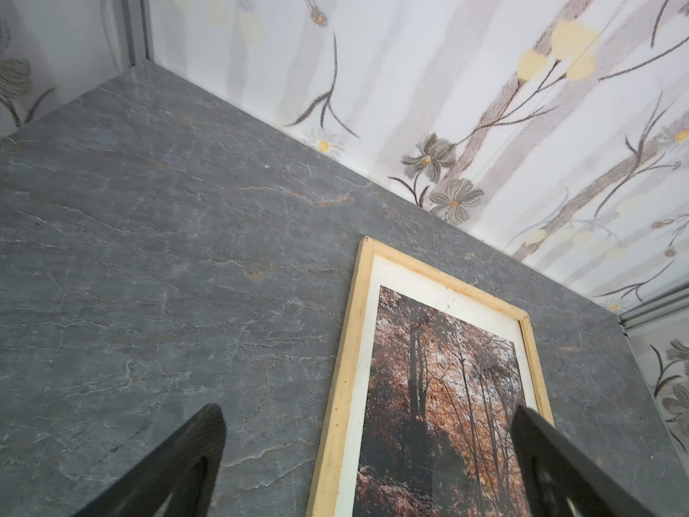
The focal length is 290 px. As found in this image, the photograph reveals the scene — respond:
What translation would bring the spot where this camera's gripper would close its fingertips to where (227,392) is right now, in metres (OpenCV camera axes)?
(-0.117, 0.068, 0.191)

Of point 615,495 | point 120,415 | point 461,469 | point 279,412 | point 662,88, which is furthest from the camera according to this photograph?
point 662,88

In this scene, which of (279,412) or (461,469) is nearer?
(279,412)

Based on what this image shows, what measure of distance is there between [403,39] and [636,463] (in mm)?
736

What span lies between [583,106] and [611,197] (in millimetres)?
201

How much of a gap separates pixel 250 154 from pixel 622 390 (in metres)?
0.800

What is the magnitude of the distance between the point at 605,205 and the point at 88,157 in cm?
82.6

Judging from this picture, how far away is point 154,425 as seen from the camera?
0.837ft

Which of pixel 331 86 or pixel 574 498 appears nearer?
pixel 574 498

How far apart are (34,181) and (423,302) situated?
0.461 metres

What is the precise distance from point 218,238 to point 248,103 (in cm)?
28.5

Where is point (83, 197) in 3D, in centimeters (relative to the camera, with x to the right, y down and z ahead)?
(-27.2, -6.0, 33.0)

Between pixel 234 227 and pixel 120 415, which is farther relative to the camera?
pixel 234 227

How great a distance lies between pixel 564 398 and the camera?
0.450m

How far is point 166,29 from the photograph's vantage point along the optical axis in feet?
1.539

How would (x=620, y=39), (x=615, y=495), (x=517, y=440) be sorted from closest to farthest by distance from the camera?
(x=615, y=495), (x=517, y=440), (x=620, y=39)

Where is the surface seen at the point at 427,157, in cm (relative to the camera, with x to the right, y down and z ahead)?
(16.0, -17.9, 53.0)

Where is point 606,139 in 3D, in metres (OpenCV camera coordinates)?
(0.445, -0.188, 0.446)

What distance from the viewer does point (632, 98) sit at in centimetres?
40.1

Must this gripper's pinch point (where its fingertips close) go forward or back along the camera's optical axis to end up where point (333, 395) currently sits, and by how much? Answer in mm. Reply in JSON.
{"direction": "forward", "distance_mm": 206}

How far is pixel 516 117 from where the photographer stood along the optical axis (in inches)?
17.79

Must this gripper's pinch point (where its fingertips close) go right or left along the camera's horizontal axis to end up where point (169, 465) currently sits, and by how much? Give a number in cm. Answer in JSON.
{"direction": "left", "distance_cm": 5.3}

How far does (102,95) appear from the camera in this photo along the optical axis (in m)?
0.407

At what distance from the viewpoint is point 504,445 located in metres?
0.352

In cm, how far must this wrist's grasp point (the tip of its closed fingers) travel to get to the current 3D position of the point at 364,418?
23.9

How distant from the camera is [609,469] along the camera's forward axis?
41.0 centimetres

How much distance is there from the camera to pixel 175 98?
0.456 meters
